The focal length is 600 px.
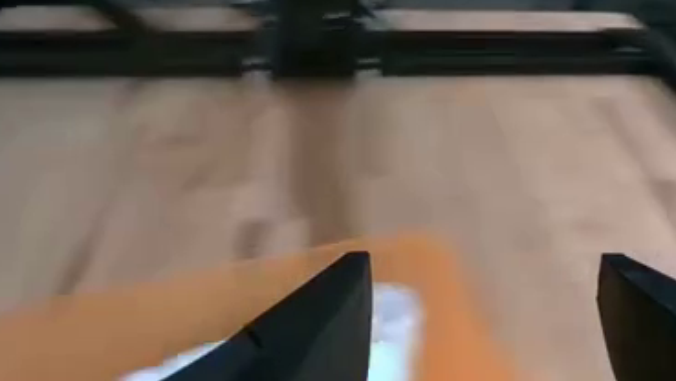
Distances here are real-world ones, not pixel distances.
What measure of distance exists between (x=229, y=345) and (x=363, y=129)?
1.503ft

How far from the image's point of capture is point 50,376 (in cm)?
30.3

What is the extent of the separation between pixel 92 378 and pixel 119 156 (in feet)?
0.75

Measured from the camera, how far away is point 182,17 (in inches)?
28.48

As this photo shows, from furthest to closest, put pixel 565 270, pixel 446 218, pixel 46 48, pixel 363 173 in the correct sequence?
pixel 46 48, pixel 363 173, pixel 446 218, pixel 565 270

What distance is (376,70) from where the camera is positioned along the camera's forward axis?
0.60 meters

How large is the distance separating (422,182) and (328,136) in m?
0.10

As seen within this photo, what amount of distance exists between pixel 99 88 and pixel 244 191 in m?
0.22

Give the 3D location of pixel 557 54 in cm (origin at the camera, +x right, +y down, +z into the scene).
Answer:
(23.8, -14.8, 61.5)

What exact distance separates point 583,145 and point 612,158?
0.093 feet

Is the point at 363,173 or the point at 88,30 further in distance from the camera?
the point at 88,30

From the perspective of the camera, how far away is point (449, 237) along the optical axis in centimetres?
40.7

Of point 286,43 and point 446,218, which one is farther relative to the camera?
point 286,43

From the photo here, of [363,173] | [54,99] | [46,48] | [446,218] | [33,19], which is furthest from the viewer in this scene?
[33,19]

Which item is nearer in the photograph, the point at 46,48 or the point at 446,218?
the point at 446,218

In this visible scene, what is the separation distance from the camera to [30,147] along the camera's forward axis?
0.52 metres

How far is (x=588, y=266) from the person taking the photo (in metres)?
0.38

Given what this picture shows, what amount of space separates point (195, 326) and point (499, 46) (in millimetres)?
467

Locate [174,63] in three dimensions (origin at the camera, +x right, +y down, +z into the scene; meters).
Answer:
(-0.152, -0.123, 0.603)

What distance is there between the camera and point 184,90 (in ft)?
1.92

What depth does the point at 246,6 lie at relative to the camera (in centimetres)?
74.7

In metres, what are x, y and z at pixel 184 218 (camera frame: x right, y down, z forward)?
(-0.103, 0.019, 0.436)

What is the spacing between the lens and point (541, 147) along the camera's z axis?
1.619 feet
